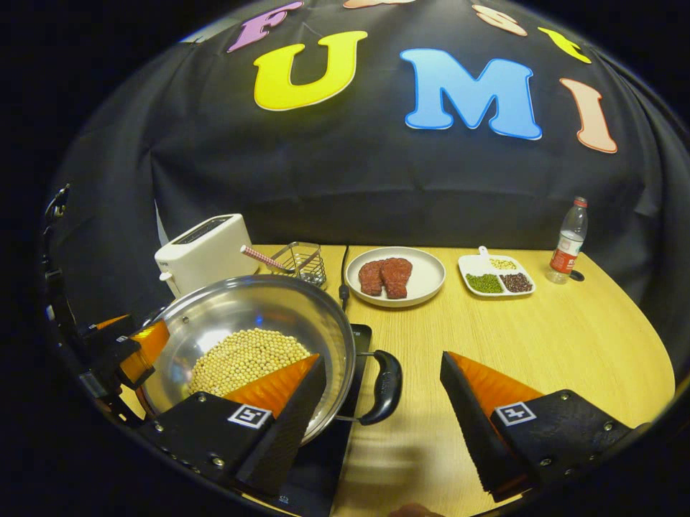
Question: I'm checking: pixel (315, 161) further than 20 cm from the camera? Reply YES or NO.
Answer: YES

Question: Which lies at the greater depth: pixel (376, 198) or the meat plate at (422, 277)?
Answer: pixel (376, 198)

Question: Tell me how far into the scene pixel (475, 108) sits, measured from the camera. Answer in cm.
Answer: 37.4 cm

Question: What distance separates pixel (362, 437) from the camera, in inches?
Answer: 7.7 in

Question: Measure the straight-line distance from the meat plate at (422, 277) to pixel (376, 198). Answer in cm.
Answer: 25.6 cm

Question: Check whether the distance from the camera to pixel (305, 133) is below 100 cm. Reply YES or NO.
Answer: YES

